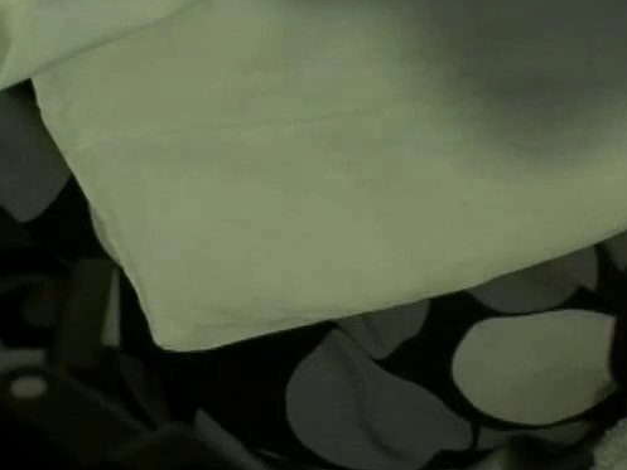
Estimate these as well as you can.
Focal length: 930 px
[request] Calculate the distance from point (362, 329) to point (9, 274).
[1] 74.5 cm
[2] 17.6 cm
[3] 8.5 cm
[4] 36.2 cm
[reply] 2
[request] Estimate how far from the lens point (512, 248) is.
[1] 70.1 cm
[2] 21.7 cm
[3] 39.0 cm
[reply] 3
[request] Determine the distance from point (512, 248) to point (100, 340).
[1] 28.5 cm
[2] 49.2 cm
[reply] 1
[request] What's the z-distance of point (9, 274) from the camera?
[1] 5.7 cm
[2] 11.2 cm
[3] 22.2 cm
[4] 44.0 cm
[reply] 4
